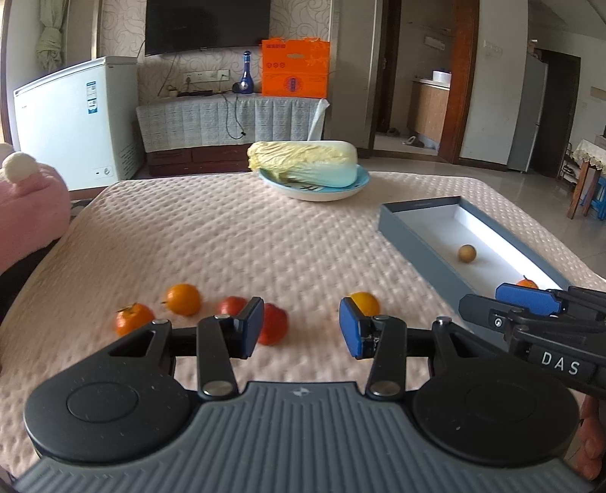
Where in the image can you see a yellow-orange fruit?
[364, 302]

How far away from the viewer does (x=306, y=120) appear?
5.425 ft

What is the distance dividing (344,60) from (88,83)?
5.727 ft

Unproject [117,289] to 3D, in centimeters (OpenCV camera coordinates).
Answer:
(-20.3, 5.7, 26.0)

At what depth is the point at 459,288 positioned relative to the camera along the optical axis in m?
0.253

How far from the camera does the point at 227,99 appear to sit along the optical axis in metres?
1.511

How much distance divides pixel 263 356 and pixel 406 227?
22.3cm

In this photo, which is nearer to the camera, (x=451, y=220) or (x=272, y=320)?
(x=272, y=320)

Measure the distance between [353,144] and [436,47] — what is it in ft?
7.240

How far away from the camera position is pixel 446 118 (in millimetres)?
2391

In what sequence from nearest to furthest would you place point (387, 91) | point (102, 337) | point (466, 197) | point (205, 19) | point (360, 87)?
point (102, 337), point (466, 197), point (205, 19), point (360, 87), point (387, 91)

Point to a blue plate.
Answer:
[322, 194]

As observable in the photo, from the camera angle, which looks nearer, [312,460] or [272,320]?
[312,460]

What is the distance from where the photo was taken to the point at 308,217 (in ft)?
1.374

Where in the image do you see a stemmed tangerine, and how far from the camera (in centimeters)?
[135, 318], 20.1 centimeters

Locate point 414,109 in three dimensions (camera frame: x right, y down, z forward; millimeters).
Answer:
(1414, -1607, 3097)

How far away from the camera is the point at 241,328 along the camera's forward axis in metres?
0.102

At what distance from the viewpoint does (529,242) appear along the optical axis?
1.308 ft

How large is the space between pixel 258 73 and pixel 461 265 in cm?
192.1

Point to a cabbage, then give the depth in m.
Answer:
(303, 167), 0.468 m

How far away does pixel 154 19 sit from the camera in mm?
1334
